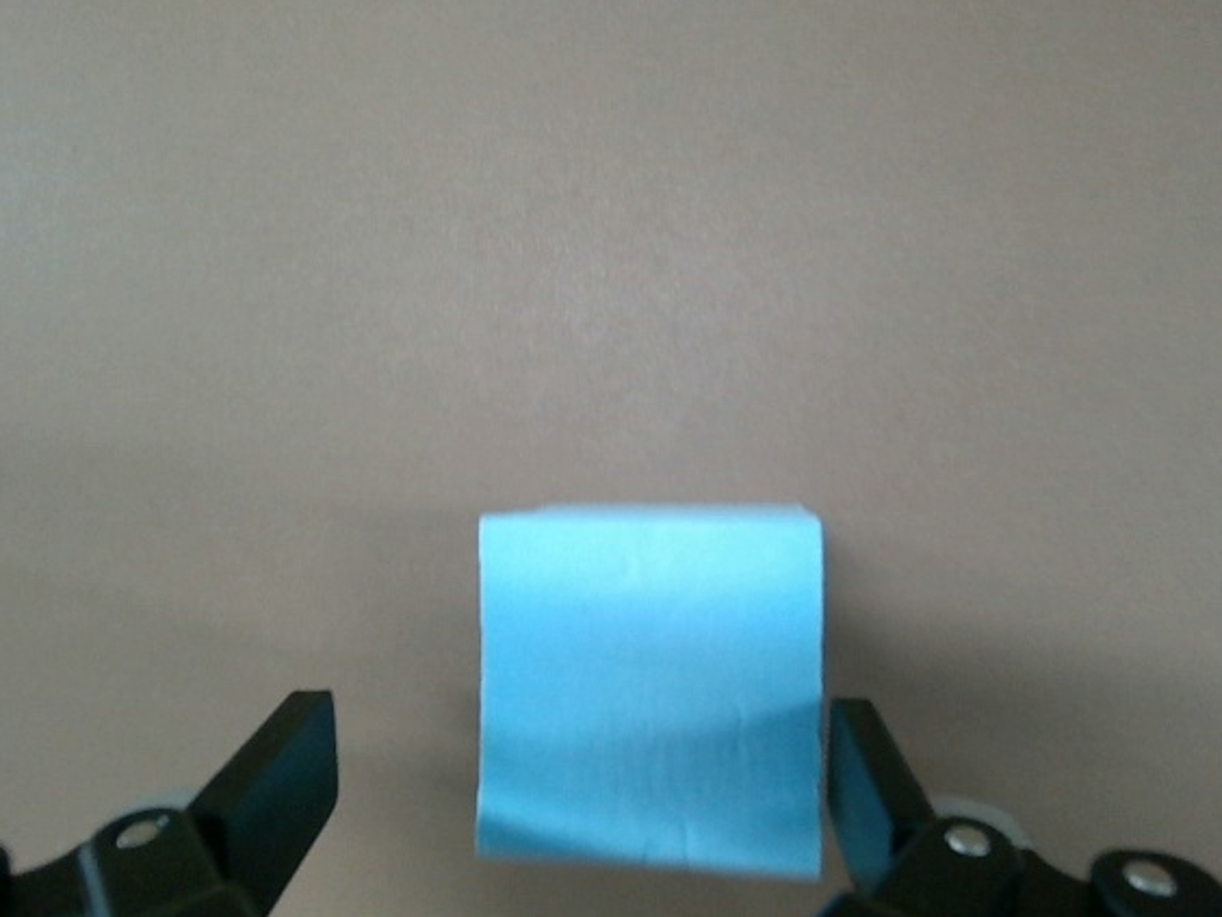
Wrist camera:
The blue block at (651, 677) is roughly 6.1 cm across.
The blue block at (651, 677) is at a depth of 14.8 cm.
